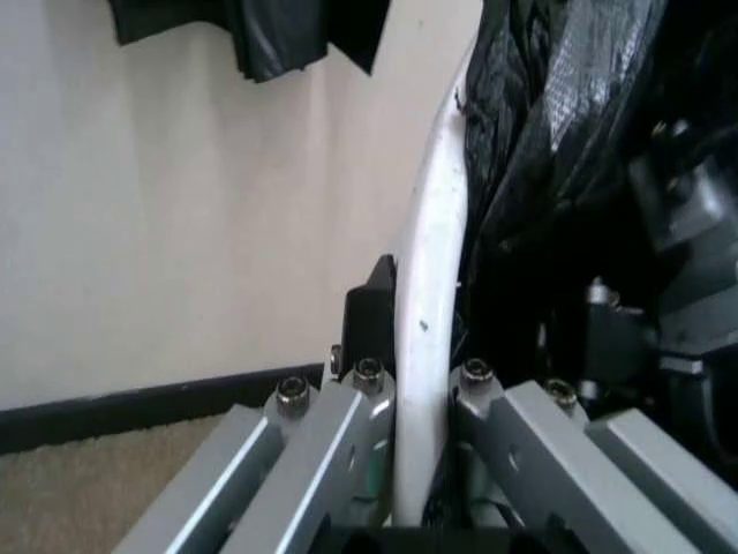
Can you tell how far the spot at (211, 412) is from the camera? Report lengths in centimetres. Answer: 54.0
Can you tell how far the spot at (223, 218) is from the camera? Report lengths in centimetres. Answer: 41.8
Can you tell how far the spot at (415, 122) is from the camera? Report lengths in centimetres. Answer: 46.6
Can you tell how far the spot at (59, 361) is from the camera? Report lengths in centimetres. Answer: 41.2
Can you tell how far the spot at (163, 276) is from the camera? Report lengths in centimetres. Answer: 41.9
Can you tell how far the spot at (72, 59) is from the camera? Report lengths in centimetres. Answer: 30.0
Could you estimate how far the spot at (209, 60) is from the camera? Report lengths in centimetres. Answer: 34.2
